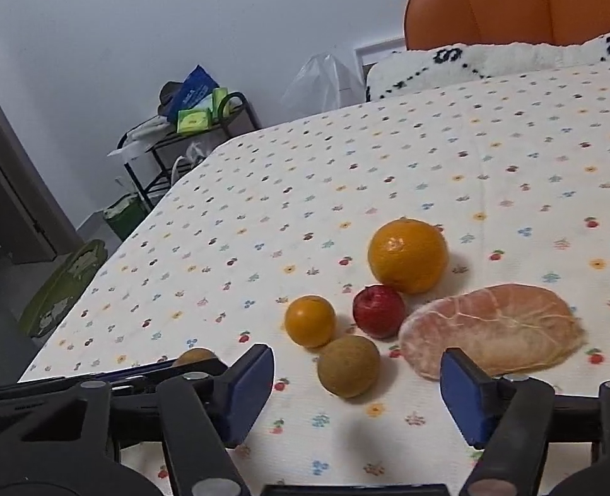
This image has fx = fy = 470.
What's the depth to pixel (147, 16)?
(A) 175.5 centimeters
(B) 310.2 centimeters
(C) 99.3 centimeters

(A)

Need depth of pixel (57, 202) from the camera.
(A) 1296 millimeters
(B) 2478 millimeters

(B)

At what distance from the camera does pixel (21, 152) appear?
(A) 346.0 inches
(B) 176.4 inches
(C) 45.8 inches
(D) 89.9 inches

(D)

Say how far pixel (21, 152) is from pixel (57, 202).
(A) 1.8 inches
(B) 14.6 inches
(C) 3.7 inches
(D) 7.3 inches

(B)

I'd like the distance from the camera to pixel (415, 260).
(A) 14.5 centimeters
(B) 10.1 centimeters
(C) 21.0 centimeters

(C)

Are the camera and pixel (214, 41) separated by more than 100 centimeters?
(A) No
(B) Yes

(B)

